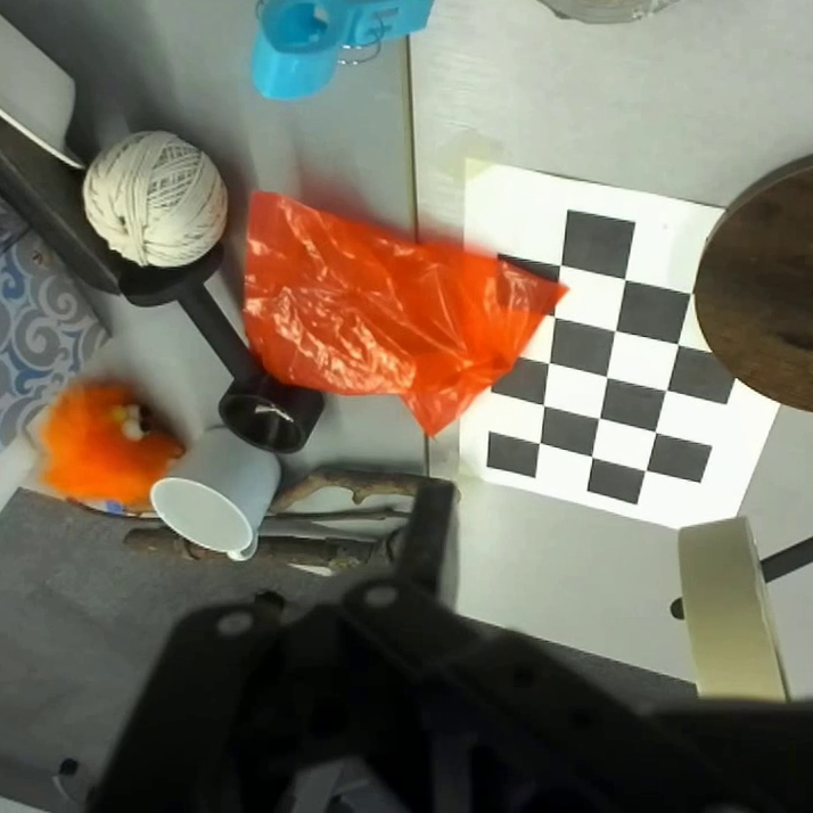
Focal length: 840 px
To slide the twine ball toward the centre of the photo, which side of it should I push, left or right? Left
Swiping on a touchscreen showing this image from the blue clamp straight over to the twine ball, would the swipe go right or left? Left
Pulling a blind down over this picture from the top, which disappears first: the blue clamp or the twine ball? The blue clamp
